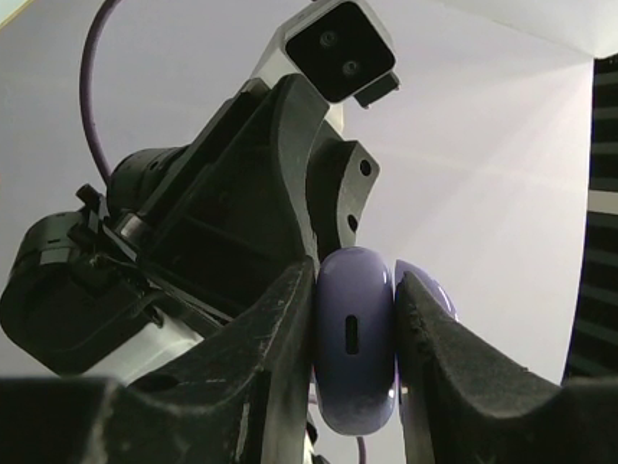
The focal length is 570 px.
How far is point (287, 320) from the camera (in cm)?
10.3
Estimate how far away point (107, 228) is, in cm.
29.3
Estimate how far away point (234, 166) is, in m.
0.22
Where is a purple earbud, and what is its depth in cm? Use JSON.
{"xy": [356, 322], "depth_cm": 12.7}
